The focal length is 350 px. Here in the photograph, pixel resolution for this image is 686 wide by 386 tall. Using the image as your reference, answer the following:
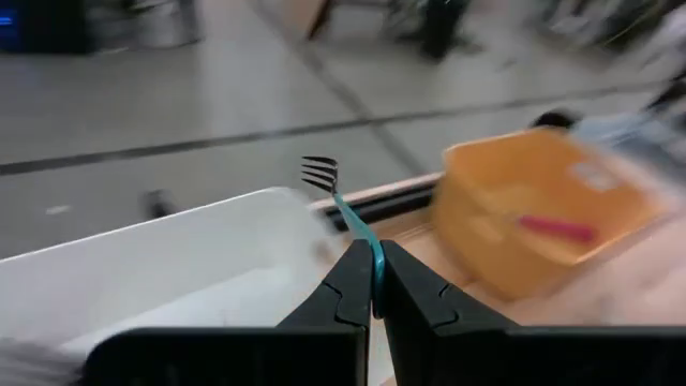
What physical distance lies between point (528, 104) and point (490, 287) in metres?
3.149

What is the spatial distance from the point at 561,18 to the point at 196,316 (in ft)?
18.845

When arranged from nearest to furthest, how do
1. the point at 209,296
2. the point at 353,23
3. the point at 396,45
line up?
the point at 209,296, the point at 396,45, the point at 353,23

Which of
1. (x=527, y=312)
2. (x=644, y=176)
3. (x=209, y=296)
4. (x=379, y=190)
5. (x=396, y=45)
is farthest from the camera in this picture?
(x=396, y=45)

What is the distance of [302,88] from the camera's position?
2407mm

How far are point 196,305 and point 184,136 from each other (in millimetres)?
1707

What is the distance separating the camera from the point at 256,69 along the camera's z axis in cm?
247.0

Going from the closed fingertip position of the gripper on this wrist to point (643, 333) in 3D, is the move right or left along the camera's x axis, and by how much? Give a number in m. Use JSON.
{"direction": "right", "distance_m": 0.020}

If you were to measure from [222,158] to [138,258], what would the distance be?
1569 mm

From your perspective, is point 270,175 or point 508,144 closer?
point 508,144

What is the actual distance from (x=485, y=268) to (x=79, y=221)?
147.4cm

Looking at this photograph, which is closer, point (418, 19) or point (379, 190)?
point (379, 190)

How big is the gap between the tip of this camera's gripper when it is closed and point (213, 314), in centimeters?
17.6

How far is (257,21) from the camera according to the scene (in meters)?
3.191

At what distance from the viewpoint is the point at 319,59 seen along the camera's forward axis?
2835 mm

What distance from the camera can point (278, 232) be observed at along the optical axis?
0.268 meters

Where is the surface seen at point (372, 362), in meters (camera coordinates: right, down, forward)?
(0.019, 0.118, 0.245)

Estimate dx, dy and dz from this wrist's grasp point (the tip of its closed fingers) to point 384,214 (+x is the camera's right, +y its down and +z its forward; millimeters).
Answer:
(29, 0, 240)

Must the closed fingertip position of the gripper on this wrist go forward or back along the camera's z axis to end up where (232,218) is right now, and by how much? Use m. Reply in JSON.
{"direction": "forward", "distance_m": 0.126}

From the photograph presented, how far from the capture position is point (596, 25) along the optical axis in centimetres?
432.7

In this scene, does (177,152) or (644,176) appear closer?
(644,176)

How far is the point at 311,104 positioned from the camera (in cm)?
226.6

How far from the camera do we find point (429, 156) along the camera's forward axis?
6.853 feet

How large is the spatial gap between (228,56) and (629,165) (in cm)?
257.8

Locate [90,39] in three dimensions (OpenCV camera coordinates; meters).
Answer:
(-1.534, -0.944, 2.068)

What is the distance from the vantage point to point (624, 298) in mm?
343

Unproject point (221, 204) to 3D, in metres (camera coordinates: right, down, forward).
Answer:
(-0.081, 0.005, 0.226)
